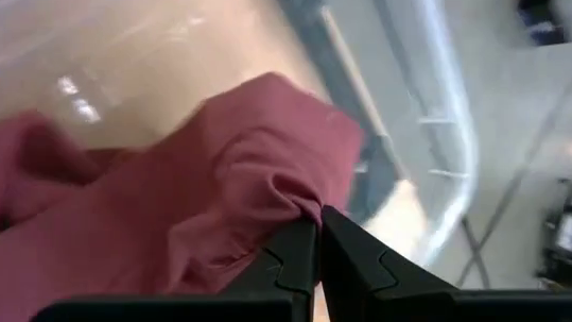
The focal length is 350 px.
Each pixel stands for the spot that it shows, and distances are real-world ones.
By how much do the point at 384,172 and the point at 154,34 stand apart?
0.267 m

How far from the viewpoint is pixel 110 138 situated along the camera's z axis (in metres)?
0.223

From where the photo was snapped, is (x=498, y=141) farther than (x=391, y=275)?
Yes

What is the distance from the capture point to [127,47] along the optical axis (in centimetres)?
22.2

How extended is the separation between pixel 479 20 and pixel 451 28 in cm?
29.3

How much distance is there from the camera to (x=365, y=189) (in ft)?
1.195

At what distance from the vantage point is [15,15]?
0.187 meters

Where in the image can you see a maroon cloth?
[166, 203]

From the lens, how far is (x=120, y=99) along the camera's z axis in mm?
224

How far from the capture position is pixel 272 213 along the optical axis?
0.322 ft

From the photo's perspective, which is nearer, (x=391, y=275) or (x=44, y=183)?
(x=391, y=275)

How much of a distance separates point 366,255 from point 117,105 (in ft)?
0.669

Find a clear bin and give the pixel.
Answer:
(451, 156)

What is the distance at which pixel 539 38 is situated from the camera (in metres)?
2.480

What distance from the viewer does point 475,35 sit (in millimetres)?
2055

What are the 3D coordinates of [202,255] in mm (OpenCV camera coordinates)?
(-27, 30, 110)

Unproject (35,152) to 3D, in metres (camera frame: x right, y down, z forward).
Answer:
(-0.126, -0.004, 0.174)

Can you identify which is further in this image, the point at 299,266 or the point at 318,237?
the point at 318,237

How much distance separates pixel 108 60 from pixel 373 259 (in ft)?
0.695
